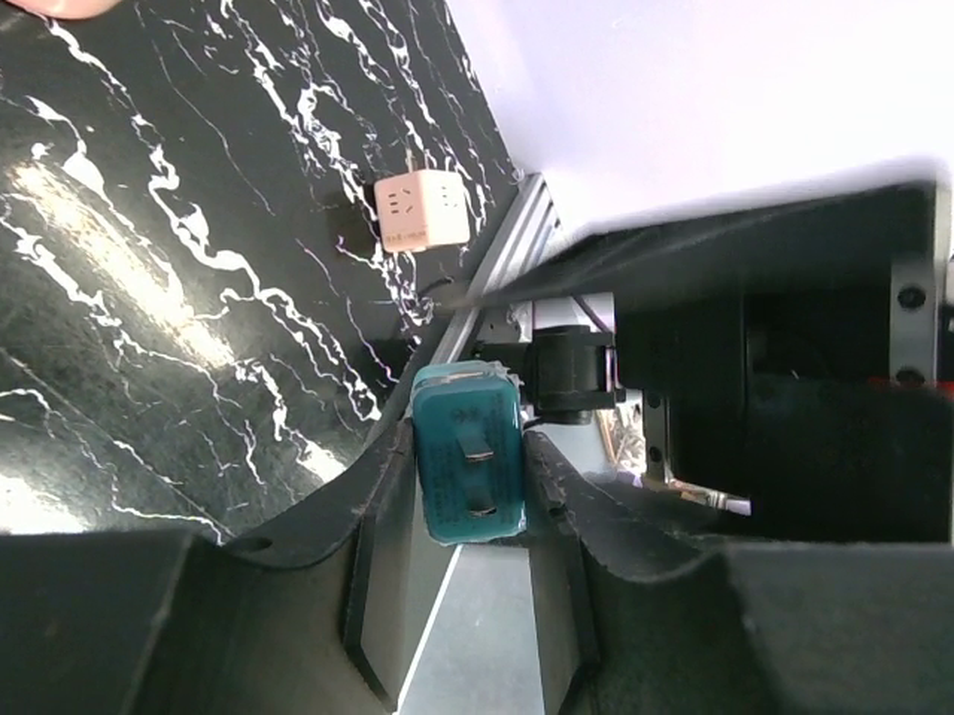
(1) Give me the width of the plug at x=422, y=207, please.
Solution: Approx. 7.1 cm
